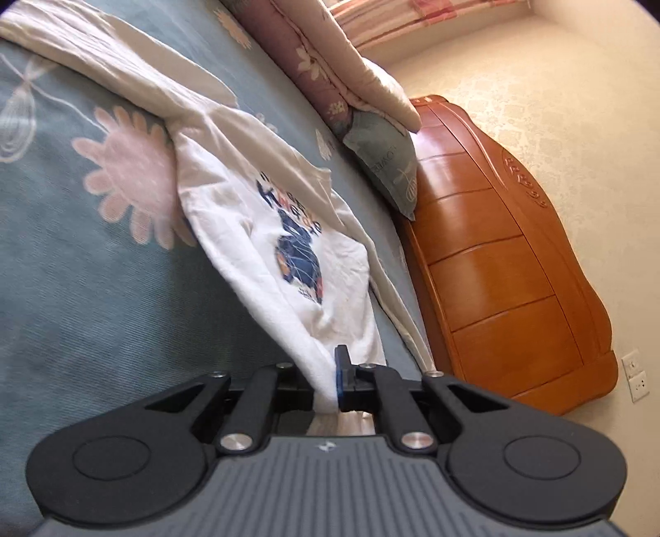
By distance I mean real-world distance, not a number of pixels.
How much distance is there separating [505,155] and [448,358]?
1.001 m

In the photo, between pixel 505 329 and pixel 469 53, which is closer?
pixel 505 329

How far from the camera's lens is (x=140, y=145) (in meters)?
0.211

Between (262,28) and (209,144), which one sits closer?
(209,144)

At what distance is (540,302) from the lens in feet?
2.696

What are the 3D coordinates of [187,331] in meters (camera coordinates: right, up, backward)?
(-0.097, -0.036, -0.198)

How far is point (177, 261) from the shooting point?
21.3 cm

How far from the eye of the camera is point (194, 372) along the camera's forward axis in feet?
0.615

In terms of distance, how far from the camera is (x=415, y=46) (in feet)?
6.481

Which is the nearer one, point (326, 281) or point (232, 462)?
point (232, 462)

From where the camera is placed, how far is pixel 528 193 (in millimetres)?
1050

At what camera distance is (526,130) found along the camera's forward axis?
123.2 cm

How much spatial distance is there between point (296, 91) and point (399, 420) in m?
0.925

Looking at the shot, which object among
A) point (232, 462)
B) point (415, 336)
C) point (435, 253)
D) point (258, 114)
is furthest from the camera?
point (435, 253)

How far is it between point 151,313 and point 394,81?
1304 millimetres

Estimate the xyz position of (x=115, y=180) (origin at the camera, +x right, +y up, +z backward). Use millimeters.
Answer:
(-155, 72, -179)

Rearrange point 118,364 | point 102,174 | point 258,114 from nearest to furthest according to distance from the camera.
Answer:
point 118,364 → point 102,174 → point 258,114

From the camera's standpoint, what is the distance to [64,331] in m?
0.118

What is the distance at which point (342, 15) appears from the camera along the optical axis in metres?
1.647

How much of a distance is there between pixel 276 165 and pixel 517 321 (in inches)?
32.98

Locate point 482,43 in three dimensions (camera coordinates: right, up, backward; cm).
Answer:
(125.1, 188.7, -167.6)

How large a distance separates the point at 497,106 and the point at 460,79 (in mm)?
442

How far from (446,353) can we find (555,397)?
0.388 meters
